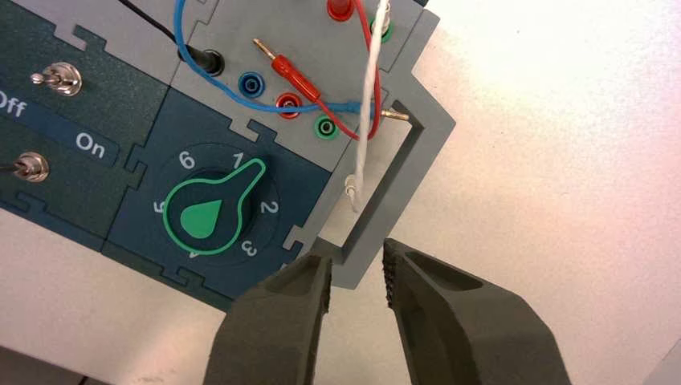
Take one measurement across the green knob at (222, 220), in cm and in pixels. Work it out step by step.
Actual size ≈ 3.7 cm
Opposite edges: (209, 178), (231, 246)
Size in pixels = √((231 - 209)² + (246 - 178)²) = 71 px
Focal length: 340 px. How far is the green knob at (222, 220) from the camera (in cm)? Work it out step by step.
Distance from the camera = focal length · actual size / size in pixels = 340 · 3.7 / 71 = 17.7 cm
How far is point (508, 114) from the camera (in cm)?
27.1
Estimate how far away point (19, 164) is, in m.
0.18
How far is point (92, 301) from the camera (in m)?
0.31
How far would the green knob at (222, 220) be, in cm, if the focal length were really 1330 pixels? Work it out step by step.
Distance from the camera = focal length · actual size / size in pixels = 1330 · 3.7 / 71 = 69.3 cm
